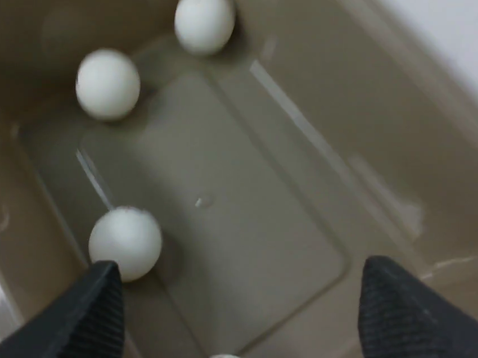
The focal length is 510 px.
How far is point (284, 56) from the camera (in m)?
0.327
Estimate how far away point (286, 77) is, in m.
0.336
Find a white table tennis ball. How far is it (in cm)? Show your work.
Pixel: (126, 236)
Endpoints: (97, 221), (156, 260)
Span in pixels = √((156 - 97)² + (260 - 221)²) = 71 px
True span ≈ 3.9 cm
Distance from the camera = focal length · true span / span in pixels = 510 · 3.9 / 71 = 28.0 cm
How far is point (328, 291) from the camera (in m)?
0.295
